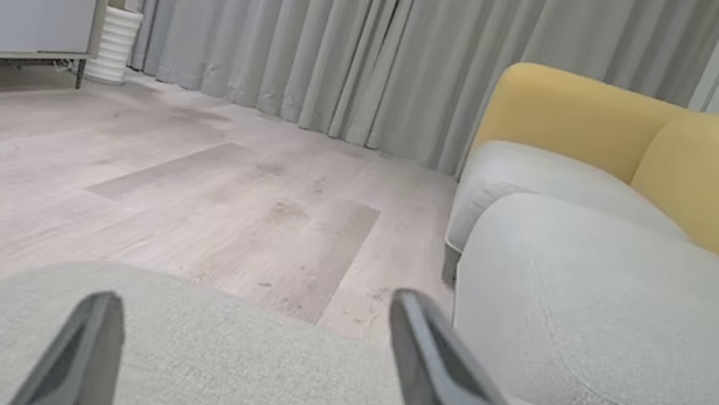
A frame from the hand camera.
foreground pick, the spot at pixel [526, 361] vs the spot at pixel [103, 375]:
The spot at pixel [103, 375].
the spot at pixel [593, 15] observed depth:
3.644 m.
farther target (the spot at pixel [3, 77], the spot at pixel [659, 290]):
The spot at pixel [3, 77].
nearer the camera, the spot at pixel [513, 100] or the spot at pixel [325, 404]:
The spot at pixel [325, 404].
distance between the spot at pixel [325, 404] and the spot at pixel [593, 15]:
3.616 m.
